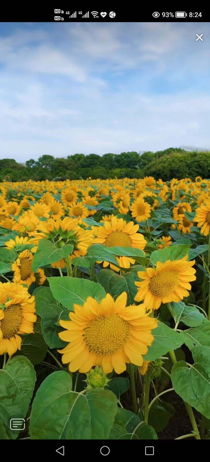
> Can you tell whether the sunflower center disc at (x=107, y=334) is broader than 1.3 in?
Yep.
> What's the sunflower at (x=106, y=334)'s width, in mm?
164 mm.
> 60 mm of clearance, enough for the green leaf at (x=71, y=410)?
Nope.
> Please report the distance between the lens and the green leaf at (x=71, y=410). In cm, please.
61.6 cm.
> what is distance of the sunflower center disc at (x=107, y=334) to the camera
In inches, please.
24.7 in.
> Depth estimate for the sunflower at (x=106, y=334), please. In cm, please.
62.6 cm.
